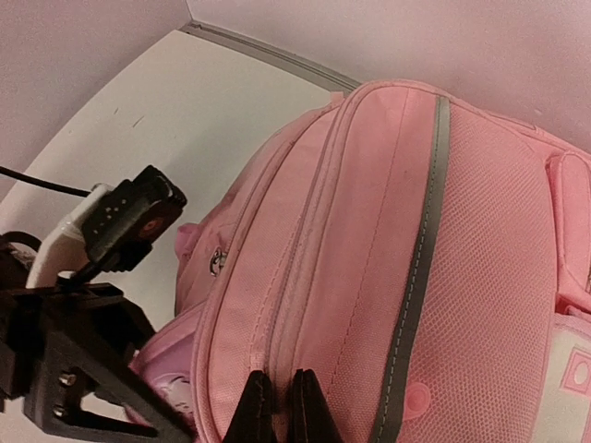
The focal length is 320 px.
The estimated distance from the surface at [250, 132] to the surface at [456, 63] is 257 millimetres.
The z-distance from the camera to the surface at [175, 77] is 448 millimetres.
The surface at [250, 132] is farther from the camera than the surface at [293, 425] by 314 millimetres.
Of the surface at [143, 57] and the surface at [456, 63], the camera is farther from the surface at [143, 57].
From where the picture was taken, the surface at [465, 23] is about 234 millimetres away.
